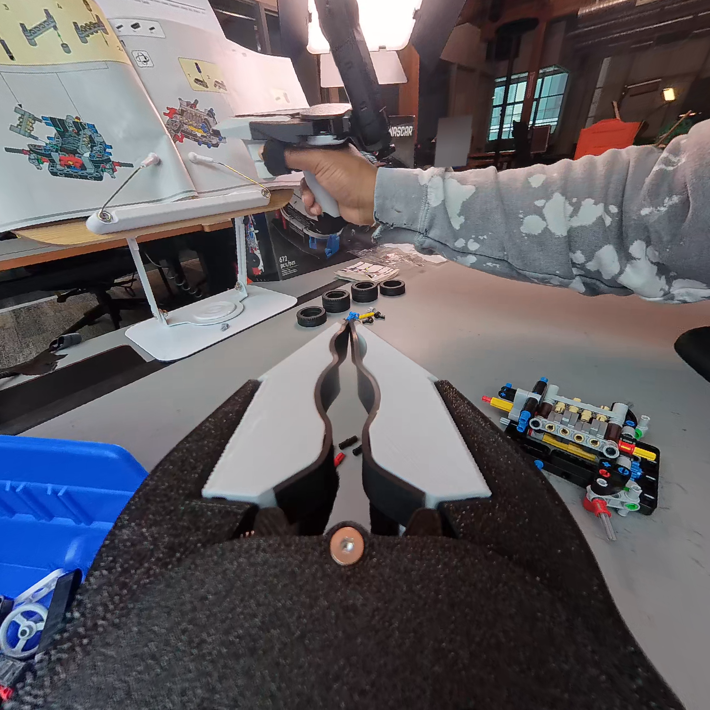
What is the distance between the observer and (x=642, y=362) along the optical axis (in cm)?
30.3

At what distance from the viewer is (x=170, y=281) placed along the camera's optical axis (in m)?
2.461

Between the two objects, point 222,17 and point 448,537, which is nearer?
point 448,537

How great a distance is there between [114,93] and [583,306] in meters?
0.610

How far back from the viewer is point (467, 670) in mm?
39

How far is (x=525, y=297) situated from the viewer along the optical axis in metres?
0.452

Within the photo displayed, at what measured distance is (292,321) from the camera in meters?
0.444

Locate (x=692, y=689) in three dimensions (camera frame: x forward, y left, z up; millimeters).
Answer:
(123, -140, -139)

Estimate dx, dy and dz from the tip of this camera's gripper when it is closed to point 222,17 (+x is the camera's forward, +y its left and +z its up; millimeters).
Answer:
(2915, 1369, 3464)

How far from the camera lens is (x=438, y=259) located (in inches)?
24.58

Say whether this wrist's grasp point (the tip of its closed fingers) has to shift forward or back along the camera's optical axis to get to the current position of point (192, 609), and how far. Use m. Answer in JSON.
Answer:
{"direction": "back", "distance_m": 0.108}

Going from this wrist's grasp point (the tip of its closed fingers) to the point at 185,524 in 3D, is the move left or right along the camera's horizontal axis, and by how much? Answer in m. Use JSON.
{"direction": "left", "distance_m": 0.033}

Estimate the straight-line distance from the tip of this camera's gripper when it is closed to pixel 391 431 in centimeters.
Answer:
8.2

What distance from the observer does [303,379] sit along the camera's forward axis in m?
0.096

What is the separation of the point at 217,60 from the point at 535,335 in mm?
533

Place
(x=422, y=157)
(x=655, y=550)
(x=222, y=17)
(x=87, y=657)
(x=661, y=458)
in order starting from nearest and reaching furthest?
1. (x=87, y=657)
2. (x=655, y=550)
3. (x=661, y=458)
4. (x=422, y=157)
5. (x=222, y=17)

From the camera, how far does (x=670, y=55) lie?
3.962 m

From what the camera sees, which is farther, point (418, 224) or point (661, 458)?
point (418, 224)

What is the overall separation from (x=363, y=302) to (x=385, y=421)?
16.23 inches

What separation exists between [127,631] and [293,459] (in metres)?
0.037

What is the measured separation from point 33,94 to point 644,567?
1.931 ft

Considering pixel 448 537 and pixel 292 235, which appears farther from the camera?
pixel 292 235

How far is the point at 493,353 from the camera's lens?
337 mm

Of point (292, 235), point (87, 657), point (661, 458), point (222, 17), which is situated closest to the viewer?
point (87, 657)

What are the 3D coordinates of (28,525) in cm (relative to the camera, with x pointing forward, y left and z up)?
(15.5, 17.0, -8.9)

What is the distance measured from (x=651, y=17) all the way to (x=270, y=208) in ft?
22.803

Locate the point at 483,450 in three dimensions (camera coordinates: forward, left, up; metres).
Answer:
(0.074, -0.032, -0.024)
